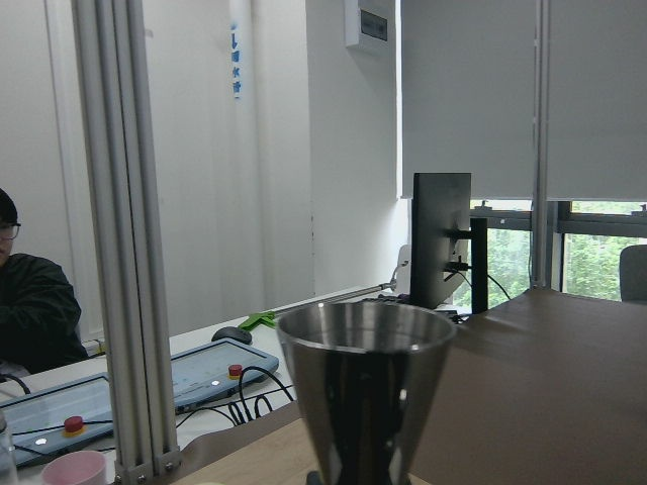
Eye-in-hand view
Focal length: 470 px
please estimate depth for the spot at pixel (268, 170)
9ft.
What depth does the camera see the spot at pixel (543, 64) at?
4ft.
Say the depth of the spot at pixel (374, 37).
9ft.
What distance is there between the spot at pixel (42, 52) and the spot at pixel (460, 112)?
7ft.
depth check: the spot at pixel (495, 432) vs the spot at pixel (460, 112), which is farther
The spot at pixel (460, 112).
From where this photo was taken, how far away is the spot at pixel (42, 52)?
7ft.
